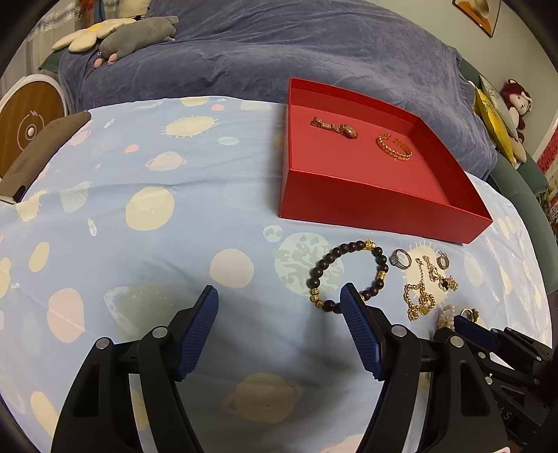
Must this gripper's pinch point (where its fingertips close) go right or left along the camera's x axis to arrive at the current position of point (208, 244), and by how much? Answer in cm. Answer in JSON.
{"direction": "left", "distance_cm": 5.1}

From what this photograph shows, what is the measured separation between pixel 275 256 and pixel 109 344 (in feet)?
0.387

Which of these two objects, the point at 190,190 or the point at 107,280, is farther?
the point at 190,190

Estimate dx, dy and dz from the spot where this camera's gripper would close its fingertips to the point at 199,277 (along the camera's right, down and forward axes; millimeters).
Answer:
(-53, -6, 3)

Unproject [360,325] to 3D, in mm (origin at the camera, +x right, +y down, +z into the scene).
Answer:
(36, 41, 86)

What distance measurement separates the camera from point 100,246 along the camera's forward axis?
0.418ft

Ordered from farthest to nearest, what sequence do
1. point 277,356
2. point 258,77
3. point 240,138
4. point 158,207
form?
point 258,77 > point 240,138 > point 158,207 > point 277,356

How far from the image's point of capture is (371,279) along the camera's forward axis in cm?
15.5

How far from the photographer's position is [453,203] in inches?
8.82

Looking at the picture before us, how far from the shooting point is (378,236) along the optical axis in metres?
0.178

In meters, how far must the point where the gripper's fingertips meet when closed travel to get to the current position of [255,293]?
0.017

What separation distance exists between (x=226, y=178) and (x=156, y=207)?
2.63 inches

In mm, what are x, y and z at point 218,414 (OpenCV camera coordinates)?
(-35, 102, 87)

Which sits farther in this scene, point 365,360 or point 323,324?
point 323,324

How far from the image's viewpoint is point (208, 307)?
3.97 inches

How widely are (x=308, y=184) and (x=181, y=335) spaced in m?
0.115

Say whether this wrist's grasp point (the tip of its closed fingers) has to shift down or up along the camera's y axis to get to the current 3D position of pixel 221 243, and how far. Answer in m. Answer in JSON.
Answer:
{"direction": "up", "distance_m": 0.029}

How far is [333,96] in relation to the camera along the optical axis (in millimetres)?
283

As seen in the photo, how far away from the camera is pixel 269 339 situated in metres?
0.120

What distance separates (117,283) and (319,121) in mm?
293

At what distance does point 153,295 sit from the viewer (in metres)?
0.119

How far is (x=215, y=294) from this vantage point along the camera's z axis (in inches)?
4.50

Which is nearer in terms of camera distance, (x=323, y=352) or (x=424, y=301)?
(x=323, y=352)

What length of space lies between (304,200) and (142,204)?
0.134 meters

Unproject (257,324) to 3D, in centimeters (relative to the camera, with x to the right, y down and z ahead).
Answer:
(-1.4, 5.5, 12.4)

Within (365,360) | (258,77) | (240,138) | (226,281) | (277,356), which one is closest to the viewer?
(365,360)

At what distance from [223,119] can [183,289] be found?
0.222 meters
